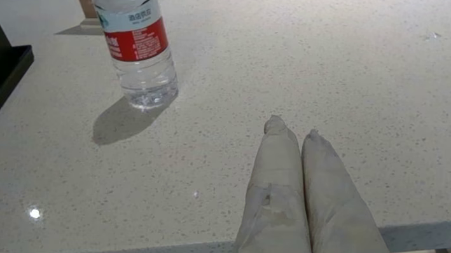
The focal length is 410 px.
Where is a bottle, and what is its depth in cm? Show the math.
Position in the image: (136, 33)
Edges: (103, 30), (161, 13)
Size in pixels = sqrt((161 - 103)^2 + (30 - 13)^2) = 60 px
True size: about 6.1 cm
Depth = focal length * true size / size in pixels = 410 * 6.1 / 60 = 41.7 cm
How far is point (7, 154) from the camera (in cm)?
42.8
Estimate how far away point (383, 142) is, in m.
0.399
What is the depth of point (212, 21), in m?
0.616
